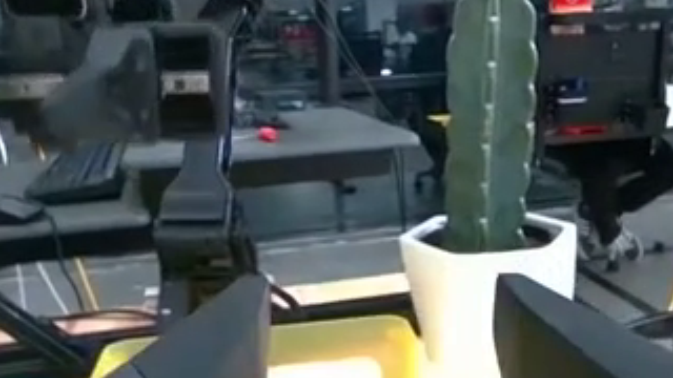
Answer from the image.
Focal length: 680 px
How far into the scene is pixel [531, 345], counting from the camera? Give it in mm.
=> ~91mm
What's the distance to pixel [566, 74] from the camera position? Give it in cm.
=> ~230.2cm
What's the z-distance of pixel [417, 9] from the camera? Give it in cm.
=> ~369.1cm
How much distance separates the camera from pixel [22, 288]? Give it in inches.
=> ~37.3in
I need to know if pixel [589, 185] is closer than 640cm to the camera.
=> yes
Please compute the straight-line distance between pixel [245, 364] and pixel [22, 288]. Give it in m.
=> ~0.974m
